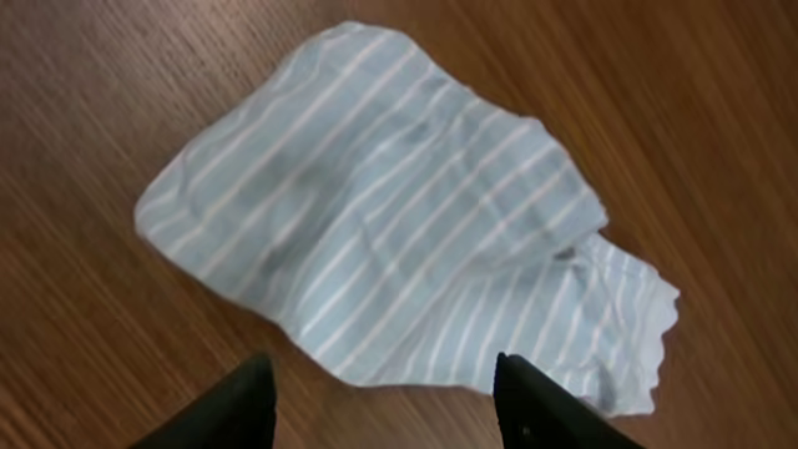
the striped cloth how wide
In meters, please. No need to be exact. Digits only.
0.11
